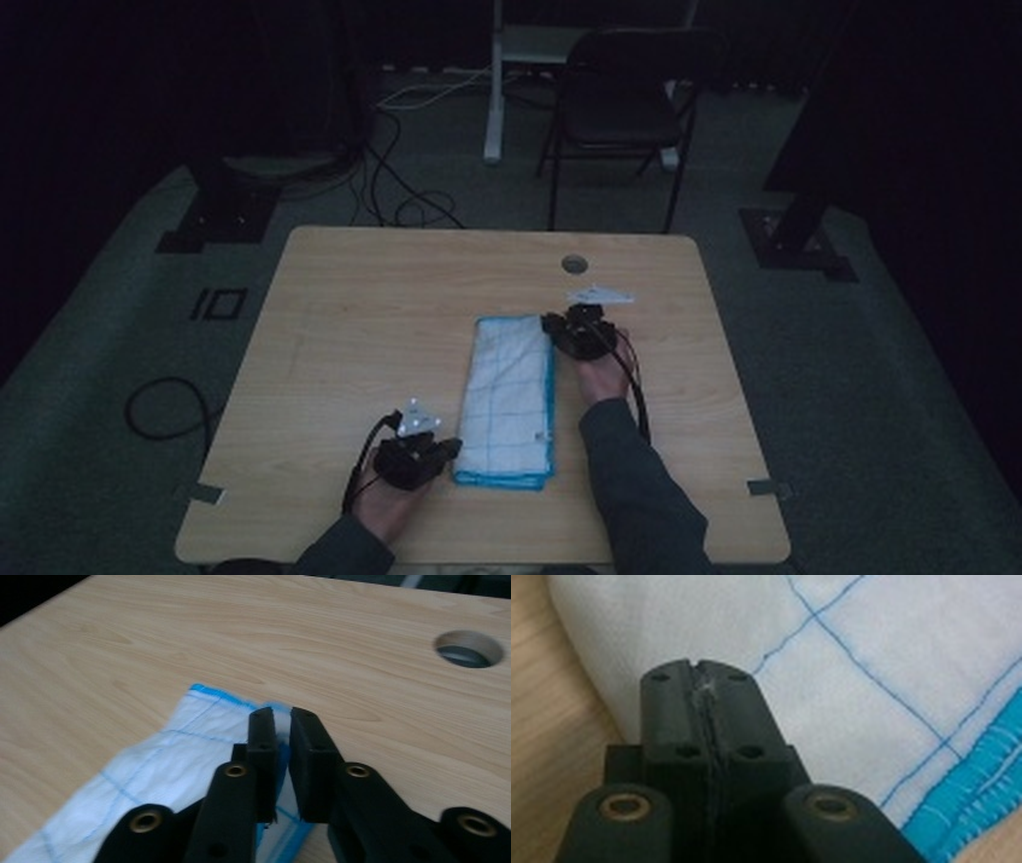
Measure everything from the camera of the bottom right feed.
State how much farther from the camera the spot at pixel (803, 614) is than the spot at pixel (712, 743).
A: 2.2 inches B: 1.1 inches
A: 2.2 inches
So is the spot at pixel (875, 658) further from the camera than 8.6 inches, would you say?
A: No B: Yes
A: No
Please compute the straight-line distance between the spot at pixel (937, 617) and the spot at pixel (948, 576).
0.6 inches
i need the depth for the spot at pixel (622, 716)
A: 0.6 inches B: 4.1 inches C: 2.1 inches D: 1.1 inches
B: 4.1 inches
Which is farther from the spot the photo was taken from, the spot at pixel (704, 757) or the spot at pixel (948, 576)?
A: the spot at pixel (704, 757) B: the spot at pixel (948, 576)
B: the spot at pixel (948, 576)
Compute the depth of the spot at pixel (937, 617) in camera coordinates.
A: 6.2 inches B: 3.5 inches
A: 6.2 inches
